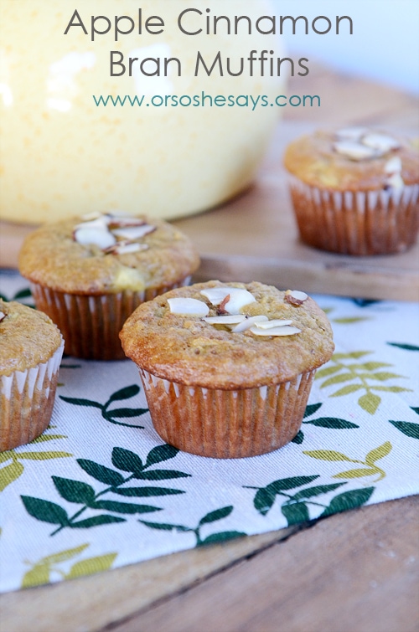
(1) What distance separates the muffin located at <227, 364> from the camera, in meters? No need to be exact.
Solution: about 0.36 m
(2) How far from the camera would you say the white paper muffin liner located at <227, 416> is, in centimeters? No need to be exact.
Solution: about 37 cm
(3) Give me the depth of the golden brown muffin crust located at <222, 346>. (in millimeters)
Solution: about 366 mm
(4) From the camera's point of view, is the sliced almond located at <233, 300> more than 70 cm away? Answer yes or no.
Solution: no
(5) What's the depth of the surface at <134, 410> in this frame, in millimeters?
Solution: about 405 mm
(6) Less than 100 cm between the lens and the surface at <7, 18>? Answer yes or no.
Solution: yes
